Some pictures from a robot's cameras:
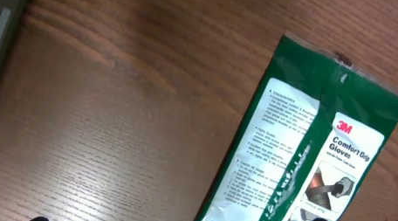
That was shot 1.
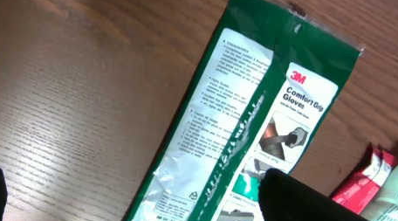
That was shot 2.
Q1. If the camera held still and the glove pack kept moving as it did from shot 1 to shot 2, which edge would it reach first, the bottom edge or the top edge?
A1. the top edge

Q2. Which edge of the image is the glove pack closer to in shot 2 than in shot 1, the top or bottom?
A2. top

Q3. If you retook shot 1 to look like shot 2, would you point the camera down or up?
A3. down

